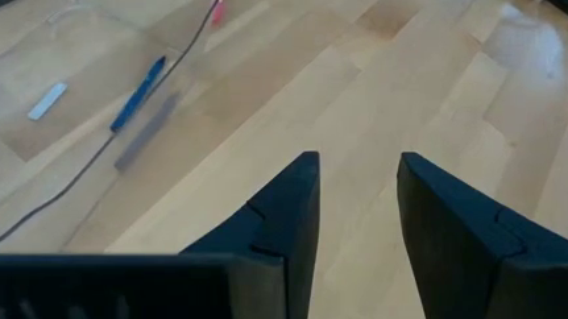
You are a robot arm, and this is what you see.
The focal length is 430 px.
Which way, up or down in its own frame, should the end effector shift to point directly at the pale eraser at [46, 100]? down
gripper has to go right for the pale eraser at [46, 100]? No.
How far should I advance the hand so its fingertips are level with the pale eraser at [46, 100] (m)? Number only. 0.24
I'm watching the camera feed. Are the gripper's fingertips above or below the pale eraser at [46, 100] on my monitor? Below.
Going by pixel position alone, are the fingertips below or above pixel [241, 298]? Above.
